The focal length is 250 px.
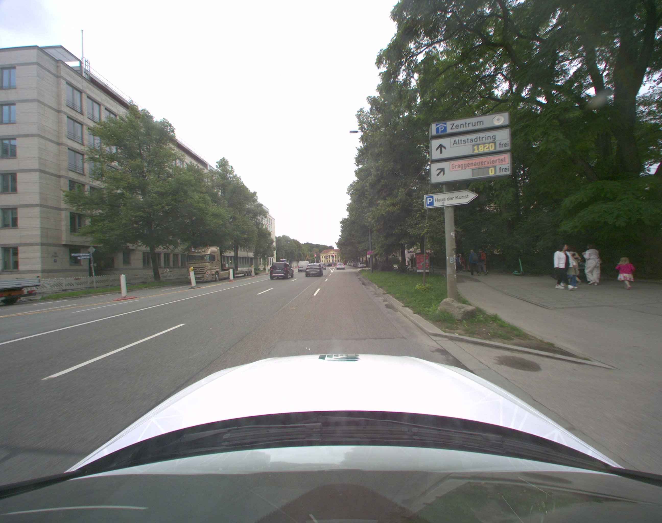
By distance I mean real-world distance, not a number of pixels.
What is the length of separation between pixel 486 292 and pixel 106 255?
3737cm

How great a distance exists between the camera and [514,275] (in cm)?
1559

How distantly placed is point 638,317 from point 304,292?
10988mm

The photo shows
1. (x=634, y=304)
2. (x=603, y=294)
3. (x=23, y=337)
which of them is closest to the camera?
(x=23, y=337)

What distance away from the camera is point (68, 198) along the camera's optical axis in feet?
66.5

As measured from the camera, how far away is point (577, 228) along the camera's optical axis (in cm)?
1083

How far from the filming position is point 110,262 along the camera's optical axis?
102 ft

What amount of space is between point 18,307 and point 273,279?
49.1 feet

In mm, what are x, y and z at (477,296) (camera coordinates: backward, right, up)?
(-8931, 5128, -1286)

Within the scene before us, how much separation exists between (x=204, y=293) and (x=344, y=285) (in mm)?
8188

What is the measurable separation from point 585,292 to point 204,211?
26.2 metres

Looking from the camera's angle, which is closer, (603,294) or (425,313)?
(425,313)

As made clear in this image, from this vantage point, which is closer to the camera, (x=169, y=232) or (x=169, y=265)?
(x=169, y=232)

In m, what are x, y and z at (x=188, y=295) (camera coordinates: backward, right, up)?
(-12.77, -7.61, -1.82)

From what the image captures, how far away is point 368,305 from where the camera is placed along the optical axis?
28.1 feet

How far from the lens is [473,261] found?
55.7 feet

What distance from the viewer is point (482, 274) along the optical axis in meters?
17.4

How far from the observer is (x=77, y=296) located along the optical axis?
16477 millimetres

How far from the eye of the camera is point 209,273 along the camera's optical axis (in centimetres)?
2520

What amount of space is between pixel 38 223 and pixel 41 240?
1.48m

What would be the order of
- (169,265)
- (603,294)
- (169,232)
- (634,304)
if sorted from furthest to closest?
(169,265) → (169,232) → (603,294) → (634,304)

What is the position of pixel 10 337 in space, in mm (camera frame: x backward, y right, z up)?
(-5443, -7155, -1687)

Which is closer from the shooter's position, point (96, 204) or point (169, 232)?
point (96, 204)
